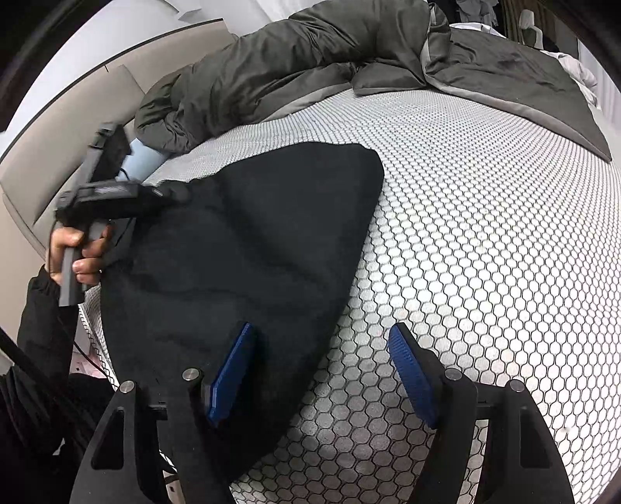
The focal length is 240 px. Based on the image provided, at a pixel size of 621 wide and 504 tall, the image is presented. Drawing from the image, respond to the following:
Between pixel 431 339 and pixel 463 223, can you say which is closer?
pixel 431 339

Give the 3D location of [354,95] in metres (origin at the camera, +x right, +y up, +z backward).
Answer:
(0.083, 0.388, -0.448)

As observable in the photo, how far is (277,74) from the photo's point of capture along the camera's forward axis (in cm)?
48.6

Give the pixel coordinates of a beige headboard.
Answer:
(58,128)

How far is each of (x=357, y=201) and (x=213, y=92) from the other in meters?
0.611

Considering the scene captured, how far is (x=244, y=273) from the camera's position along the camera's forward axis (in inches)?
6.33

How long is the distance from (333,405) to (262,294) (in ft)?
0.264

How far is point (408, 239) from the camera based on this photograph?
172 mm

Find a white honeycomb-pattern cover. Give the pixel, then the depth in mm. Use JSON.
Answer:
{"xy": [484, 216], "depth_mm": 162}

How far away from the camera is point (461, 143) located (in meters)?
0.232

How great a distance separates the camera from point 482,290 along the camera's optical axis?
13.0 cm

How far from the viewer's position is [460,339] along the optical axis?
11.8 centimetres

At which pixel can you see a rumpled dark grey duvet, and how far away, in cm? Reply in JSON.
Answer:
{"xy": [310, 62], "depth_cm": 48.3}

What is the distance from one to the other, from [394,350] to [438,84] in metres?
0.553

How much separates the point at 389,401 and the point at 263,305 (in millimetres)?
93

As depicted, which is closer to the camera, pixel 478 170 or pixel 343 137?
pixel 478 170

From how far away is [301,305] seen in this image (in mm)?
138

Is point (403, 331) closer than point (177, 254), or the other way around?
point (403, 331)

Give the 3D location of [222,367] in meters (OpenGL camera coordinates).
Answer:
(-0.035, -0.038, -0.076)

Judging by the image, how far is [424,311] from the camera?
0.449 ft
